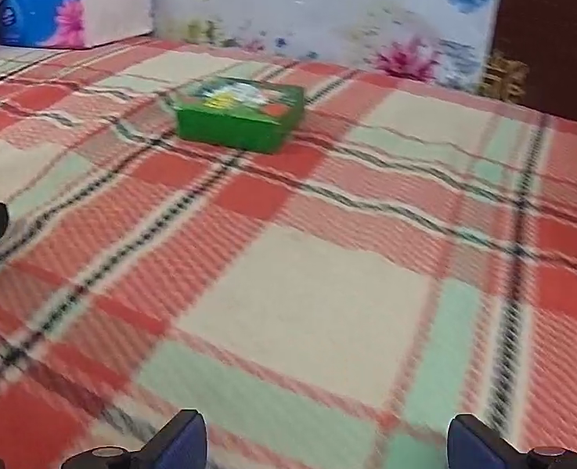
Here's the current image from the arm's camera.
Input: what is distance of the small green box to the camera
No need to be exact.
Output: That's 31 cm.
